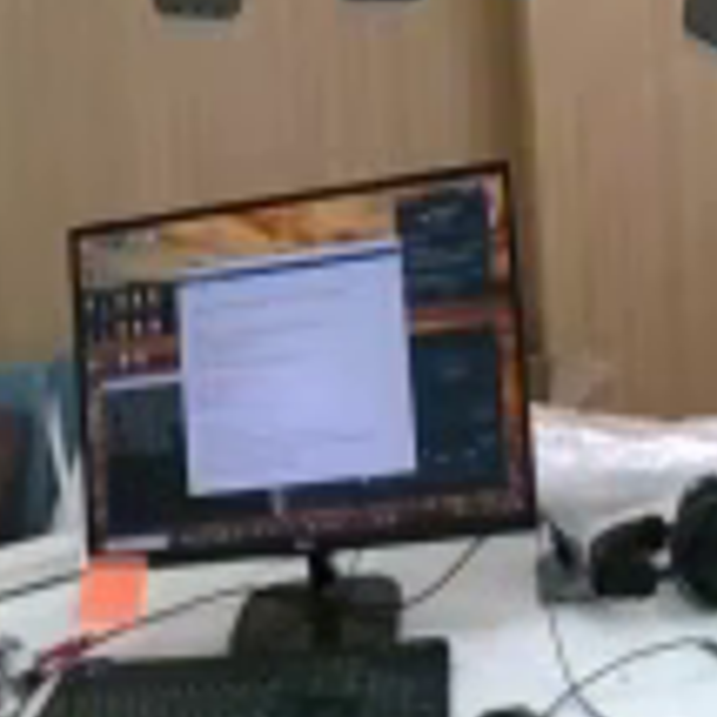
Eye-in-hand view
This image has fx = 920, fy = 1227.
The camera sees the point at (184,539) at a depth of 107 cm.
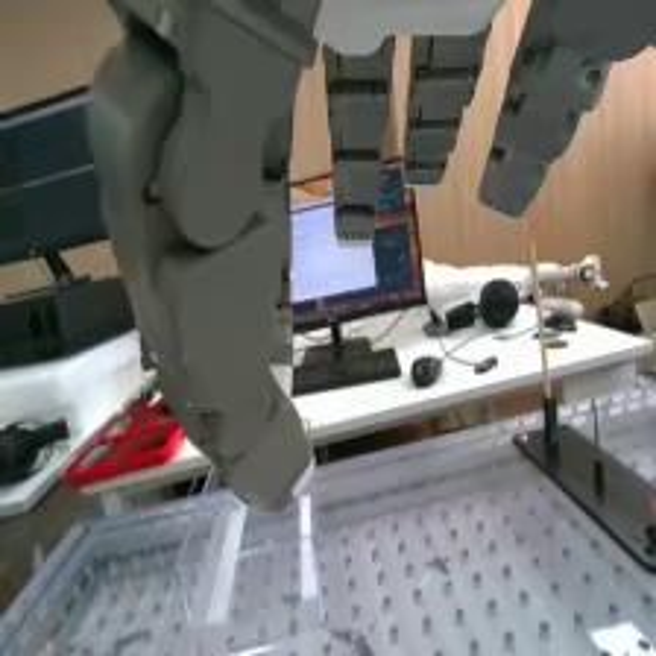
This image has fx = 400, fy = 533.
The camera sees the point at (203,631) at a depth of 31 cm.
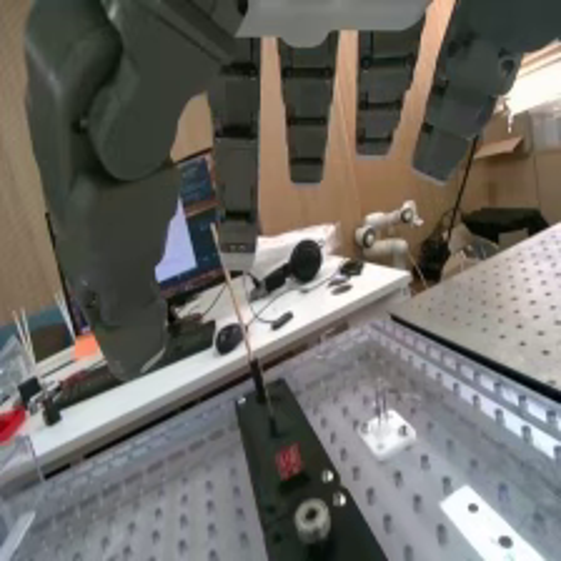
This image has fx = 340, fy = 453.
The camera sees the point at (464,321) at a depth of 43 cm.
